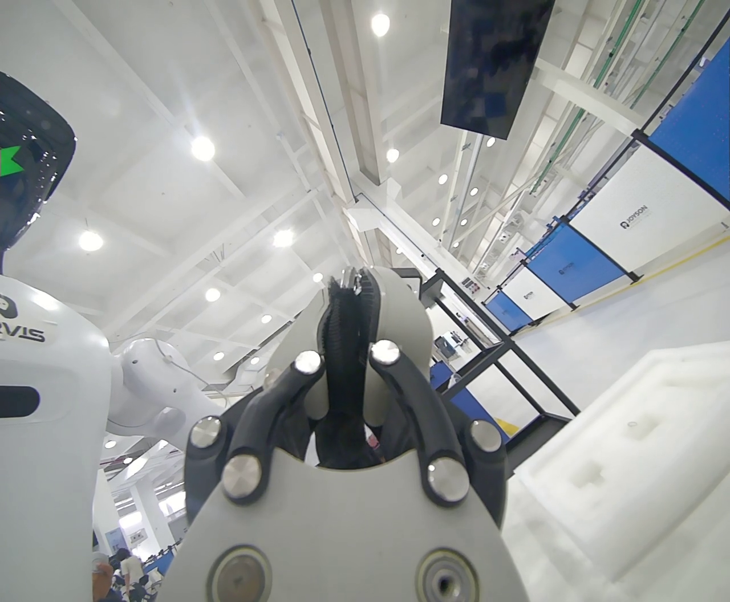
<question>What's the camera depth reading for the spot at pixel column 537, row 74? In m, please.</question>
<answer>The spot at pixel column 537, row 74 is at a depth of 2.75 m.</answer>
<question>If you measured straight from the spot at pixel column 542, row 537 to the spot at pixel column 429, row 250 with a ruler, what would you get? In m, please.</question>
<answer>The distance from the spot at pixel column 542, row 537 to the spot at pixel column 429, row 250 is 4.65 m.</answer>
<question>How much is the distance from the spot at pixel column 138, row 147 to the spot at pixel column 611, row 145? In m, please.</question>
<answer>The straight-line distance between the spot at pixel column 138, row 147 and the spot at pixel column 611, row 145 is 6.52 m.</answer>
<question>In this picture, how far from the camera is the spot at pixel column 576, row 92? In m, please.</question>
<answer>From the lens, the spot at pixel column 576, row 92 is about 2.54 m away.</answer>
<question>Does the spot at pixel column 429, row 250 fall at a range of less than 6 m from the camera? Return a boolean.</question>
<answer>true</answer>
<question>Estimate the camera's range to the spot at pixel column 405, row 194. In m, please.</question>
<answer>The spot at pixel column 405, row 194 sits 5.80 m from the camera.</answer>
<question>Now find how far the spot at pixel column 537, row 74 is from the spot at pixel column 576, row 92. In m, please.</question>
<answer>distance from the spot at pixel column 576, row 92 to the spot at pixel column 537, row 74 is roughly 0.48 m</answer>
